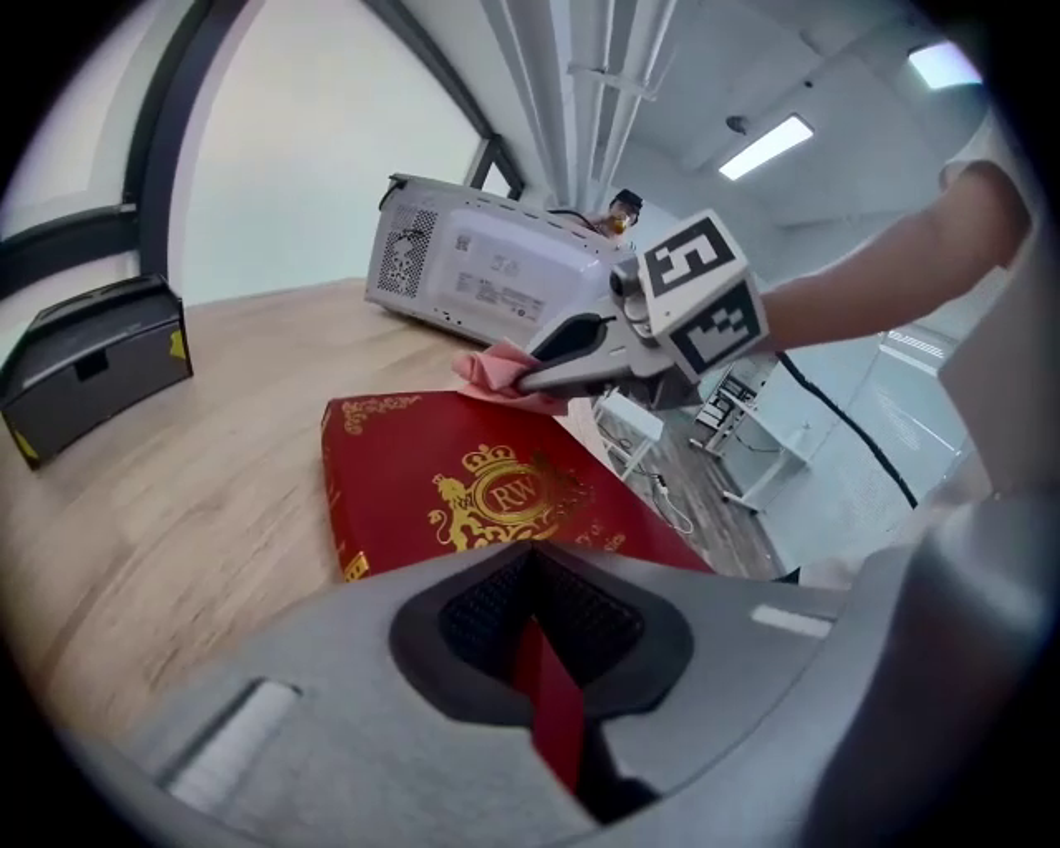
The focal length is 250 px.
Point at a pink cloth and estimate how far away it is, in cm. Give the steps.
Position in the image: (491, 371)
Edge pixels: (506, 404), (518, 349)
Size in pixels = sqrt((518 - 506)^2 + (404 - 349)^2) = 56 px
Physical size ≈ 4.8 cm
Distance = focal length * physical size / size in pixels = 250 * 4.8 / 56 = 21.4 cm
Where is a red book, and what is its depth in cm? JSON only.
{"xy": [428, 476], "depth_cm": 13.3}
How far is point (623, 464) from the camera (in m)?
1.781
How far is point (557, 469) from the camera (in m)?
0.167
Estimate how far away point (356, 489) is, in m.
0.114
